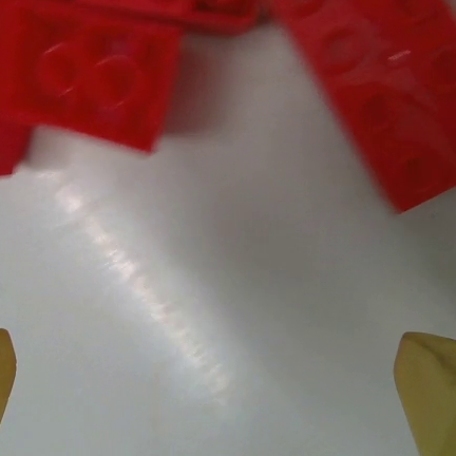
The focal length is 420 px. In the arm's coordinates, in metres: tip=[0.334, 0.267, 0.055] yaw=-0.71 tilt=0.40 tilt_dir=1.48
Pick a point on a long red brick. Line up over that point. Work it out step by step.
Long red brick: at (397, 107)
Where the gripper would land: (234, 293)
Error right in the image: about 0.041 m
Error up in the image: about 0.055 m
Image right, in the arm's axes = (cos(yaw), sin(yaw)) = (cos(-0.71), sin(-0.71)) = (0.758, -0.652)
Image up, in the arm's axes = (-sin(yaw), cos(yaw)) = (0.652, 0.758)
Move = error right * image right + error up * image up = 0.041 * (0.758, -0.652) + 0.055 * (0.652, 0.758) = (0.067, 0.015) m
New position = tip + move = (0.334, 0.267) + (0.067, 0.015) = (0.401, 0.282) m
Length of the move = sqrt(0.067^2 + 0.015^2) = 0.069 m
Lined up already (within 0.02 m)? 0.069 >= 0.02, so no
